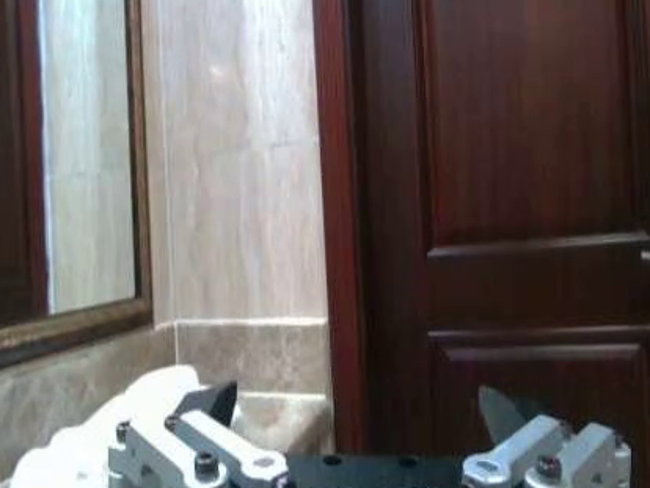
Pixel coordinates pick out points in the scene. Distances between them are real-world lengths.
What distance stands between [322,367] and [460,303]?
31.4 cm

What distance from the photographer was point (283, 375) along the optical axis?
1.090 metres

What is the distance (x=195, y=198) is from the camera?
1.169m

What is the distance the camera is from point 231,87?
1.141 metres

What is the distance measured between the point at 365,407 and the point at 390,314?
0.169 m

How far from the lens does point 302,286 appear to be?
1091 millimetres

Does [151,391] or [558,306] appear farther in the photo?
[558,306]

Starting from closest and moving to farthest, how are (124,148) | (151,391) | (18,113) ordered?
(151,391)
(124,148)
(18,113)

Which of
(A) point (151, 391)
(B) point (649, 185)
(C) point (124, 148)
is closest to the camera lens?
(A) point (151, 391)

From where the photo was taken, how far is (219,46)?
1.151 metres

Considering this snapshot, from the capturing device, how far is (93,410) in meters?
0.922

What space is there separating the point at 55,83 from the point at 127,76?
1.111 ft

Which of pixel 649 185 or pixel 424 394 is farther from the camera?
pixel 424 394

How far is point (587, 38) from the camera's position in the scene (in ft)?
3.299

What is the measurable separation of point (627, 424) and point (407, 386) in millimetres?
434

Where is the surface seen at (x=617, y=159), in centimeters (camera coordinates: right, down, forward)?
(58.1, -12.7, 99.5)

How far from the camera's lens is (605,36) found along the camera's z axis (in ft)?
3.265

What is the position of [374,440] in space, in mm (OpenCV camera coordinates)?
(105, 311, 1087)

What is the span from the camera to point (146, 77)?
1.181 metres

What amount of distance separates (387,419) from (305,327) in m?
0.252

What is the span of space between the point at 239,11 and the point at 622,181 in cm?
84.9

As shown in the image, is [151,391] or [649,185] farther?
[649,185]

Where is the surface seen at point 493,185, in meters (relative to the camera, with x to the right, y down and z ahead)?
(0.356, -0.093, 1.068)
